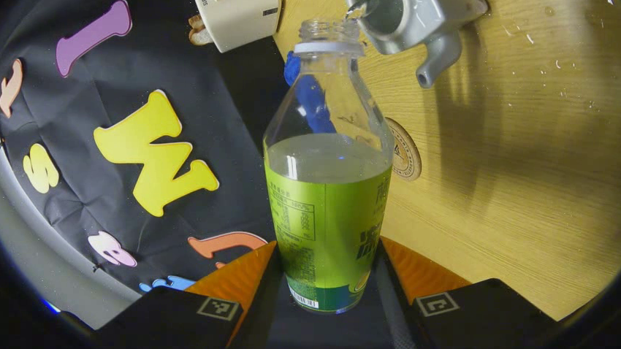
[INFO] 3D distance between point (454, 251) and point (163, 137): 72.7 centimeters
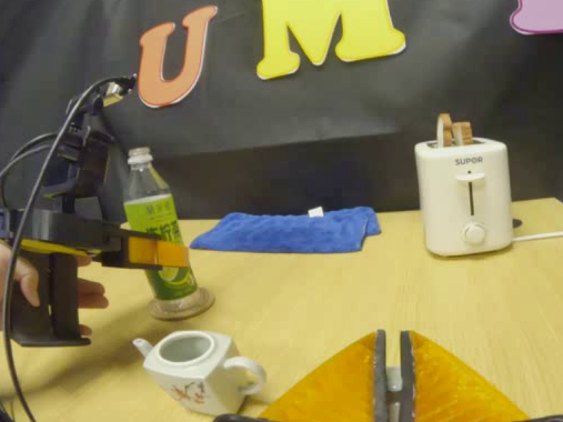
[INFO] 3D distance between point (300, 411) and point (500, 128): 70.8 centimeters
